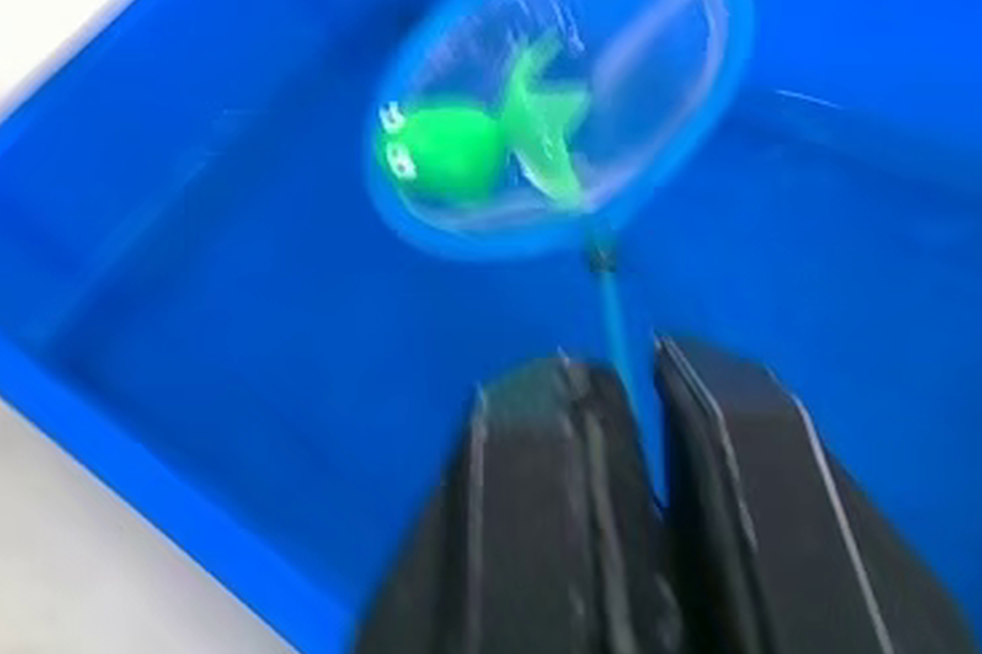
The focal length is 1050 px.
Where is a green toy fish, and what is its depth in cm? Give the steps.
Location: (446, 153)
Opposite edges: (380, 116), (580, 122)
Apparent span = √((580 − 380)² + (122 − 116)²) = 200 px
Actual span ≈ 3.8 cm
Depth = focal length × actual span / apparent span = 1050 × 3.8 / 200 = 19.9 cm
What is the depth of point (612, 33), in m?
0.192
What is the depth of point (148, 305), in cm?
33.3
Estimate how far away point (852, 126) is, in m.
0.272
